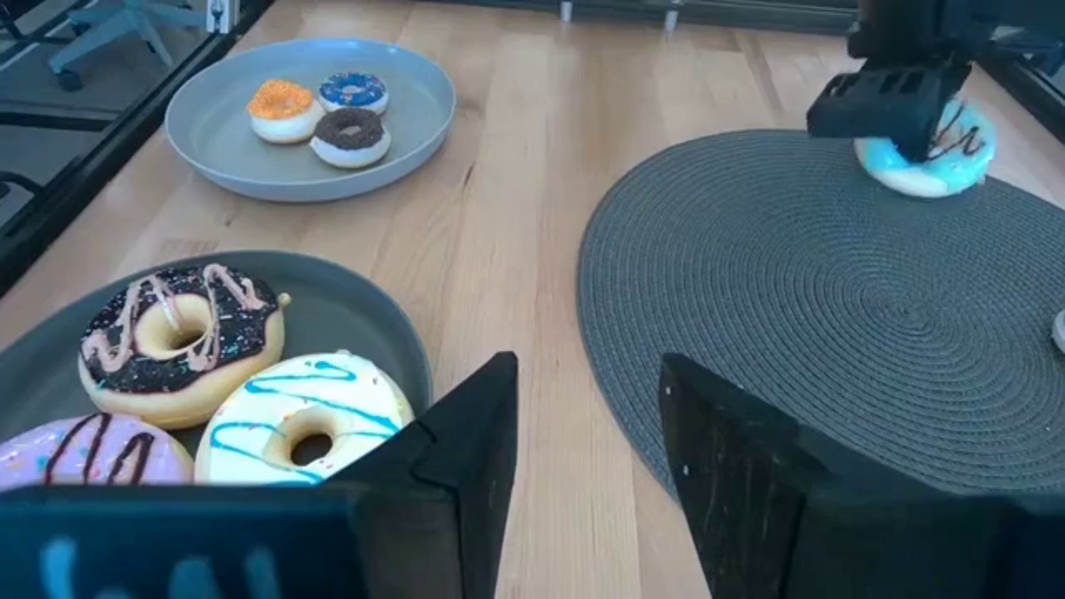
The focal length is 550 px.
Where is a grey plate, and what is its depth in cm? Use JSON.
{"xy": [268, 172], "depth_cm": 35.1}
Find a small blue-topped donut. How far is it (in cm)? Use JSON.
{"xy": [952, 172], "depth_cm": 36.0}
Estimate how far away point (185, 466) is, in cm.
20.2
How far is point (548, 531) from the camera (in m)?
0.219
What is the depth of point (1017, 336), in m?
0.299
